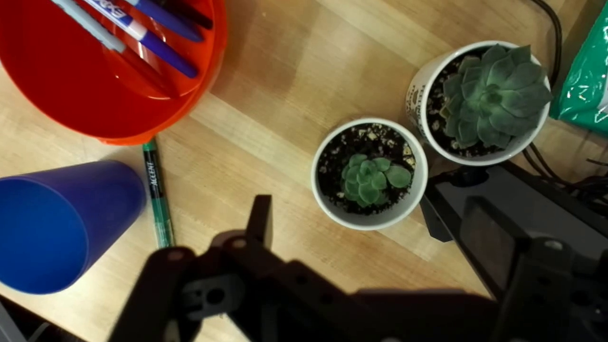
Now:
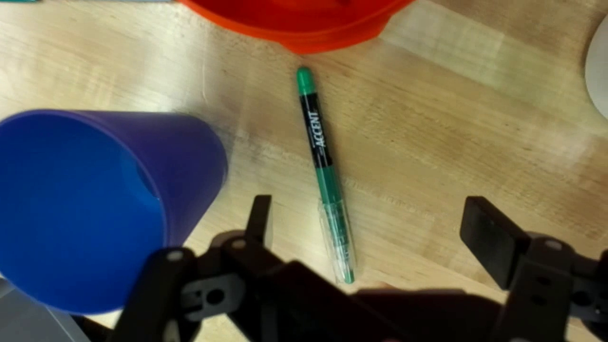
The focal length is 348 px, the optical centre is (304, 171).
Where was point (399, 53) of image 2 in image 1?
[210, 133]
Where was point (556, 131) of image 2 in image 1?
[303, 194]
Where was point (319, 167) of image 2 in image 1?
[154, 198]
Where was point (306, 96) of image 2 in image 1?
[148, 151]
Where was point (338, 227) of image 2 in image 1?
[164, 238]
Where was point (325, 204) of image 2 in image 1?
[156, 223]
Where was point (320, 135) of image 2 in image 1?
[154, 177]
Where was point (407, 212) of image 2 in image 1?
[213, 233]
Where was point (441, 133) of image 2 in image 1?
[235, 186]
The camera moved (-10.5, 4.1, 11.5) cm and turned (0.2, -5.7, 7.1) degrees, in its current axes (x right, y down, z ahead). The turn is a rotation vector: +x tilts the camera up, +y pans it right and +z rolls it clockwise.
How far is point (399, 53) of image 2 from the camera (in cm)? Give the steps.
In image 1: (210, 133)
Lens distortion: small
Without the rotation = (210, 133) rotated by (-0.2, 5.7, -7.1) degrees = (242, 145)
Disparity in x = 242 - 399 = -157 px
Pixels from centre = 242 - 304 = -62 px
Depth = (focal length * move right - pixels from centre * move ahead) / disparity = (348 * (-10.5) - (-62) * 11.5) / (-157) = (-3654 - (-713)) / (-157) = -2941 / (-157) = 18.7 cm
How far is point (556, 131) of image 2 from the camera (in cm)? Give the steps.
In image 1: (303, 194)
Lens distortion: small
Without the rotation = (303, 194) rotated by (-0.2, 5.7, -7.1) degrees = (341, 193)
Disparity in x = 341 - 556 = -215 px
Pixels from centre = 341 - 304 = 37 px
Depth = (focal length * move right - pixels from centre * move ahead) / disparity = (348 * (-10.5) - 37 * 11.5) / (-215) = (-3654 - 425.5) / (-215) = -4079.5 / (-215) = 19.0 cm
